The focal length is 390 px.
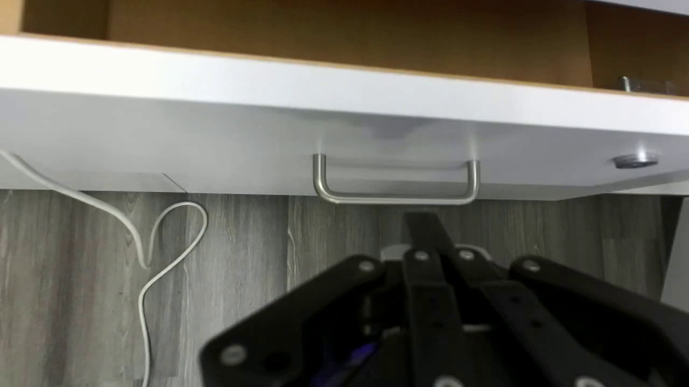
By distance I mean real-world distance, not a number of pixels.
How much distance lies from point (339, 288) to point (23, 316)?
3.166ft

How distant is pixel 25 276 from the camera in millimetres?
802

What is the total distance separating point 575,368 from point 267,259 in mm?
873

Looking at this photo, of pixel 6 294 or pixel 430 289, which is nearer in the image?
pixel 430 289

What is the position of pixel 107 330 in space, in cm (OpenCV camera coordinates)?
(-49.7, 28.3, 82.0)

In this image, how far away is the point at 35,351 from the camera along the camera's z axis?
0.788m

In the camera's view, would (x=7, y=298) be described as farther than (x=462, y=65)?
Yes

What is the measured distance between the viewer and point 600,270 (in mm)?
1108

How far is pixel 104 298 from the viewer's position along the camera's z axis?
0.828 meters

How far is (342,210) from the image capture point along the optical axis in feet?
3.153

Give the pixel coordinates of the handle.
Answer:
(398, 200)

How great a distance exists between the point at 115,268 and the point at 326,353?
88.9 centimetres

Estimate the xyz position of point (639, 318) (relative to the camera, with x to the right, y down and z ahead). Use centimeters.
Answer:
(7.1, 3.0, 9.6)

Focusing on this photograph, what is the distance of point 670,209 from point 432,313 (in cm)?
144.2

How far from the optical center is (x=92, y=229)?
0.841 metres

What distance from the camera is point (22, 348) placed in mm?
784

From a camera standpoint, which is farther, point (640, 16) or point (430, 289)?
point (640, 16)

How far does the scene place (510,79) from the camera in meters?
0.295
